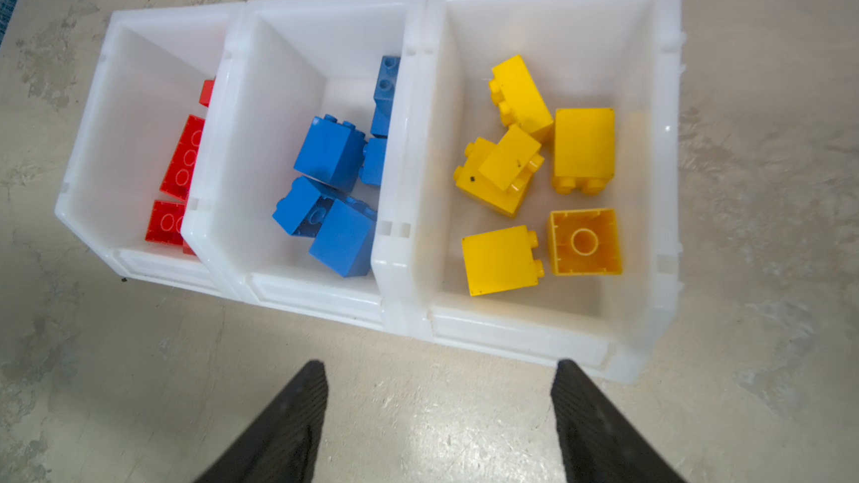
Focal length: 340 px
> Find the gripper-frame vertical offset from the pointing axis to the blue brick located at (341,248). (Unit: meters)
Shift 0.040 meters down.
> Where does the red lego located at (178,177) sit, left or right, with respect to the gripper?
That's left.
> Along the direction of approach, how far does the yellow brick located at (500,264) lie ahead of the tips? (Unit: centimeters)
Roughly 9.1 centimeters ahead of the tips.
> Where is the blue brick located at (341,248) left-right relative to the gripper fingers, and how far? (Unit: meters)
0.061 meters left or so.
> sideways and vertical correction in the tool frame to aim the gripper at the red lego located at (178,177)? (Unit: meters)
You'd move 0.210 meters left and 0.026 meters down.
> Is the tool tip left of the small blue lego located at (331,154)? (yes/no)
No
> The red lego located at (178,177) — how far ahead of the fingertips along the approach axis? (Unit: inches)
That'd be 7.5 inches.
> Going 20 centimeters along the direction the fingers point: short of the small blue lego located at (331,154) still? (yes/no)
No
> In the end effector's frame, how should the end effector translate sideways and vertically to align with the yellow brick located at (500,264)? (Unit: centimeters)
Go 3.6 centimeters right and 3.3 centimeters down.
